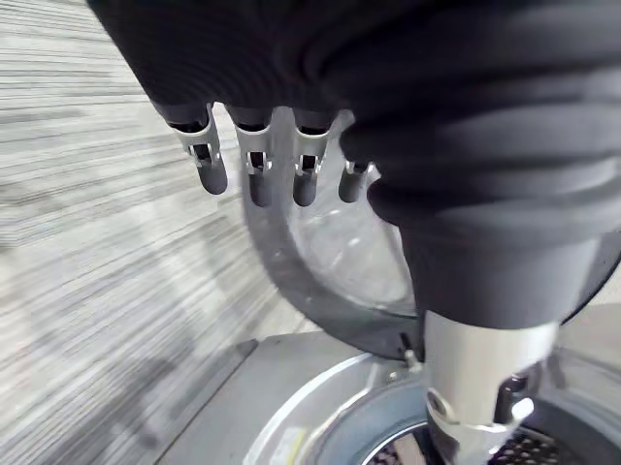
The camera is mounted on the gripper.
Query: Nearer to camera: pixel x=466, y=284, or pixel x=81, y=153?
Result: Pixel x=466, y=284.
Query: Guess how far pixel x=581, y=225 is from the lens. A rough figure will do.
Result: About 6cm.
Query: How far back from the lens is pixel x=18, y=220? A rough figure will do.
Result: About 35cm.
Query: Could you check if pixel x=482, y=410 is closer to the camera than 30cm?
Result: Yes.
Query: Distance between pixel x=480, y=264 and pixel x=81, y=153 please
A rough figure will do.
Result: About 53cm.
Query: Need depth of pixel x=189, y=53 from the camera. A rough figure will do.
Result: About 7cm.
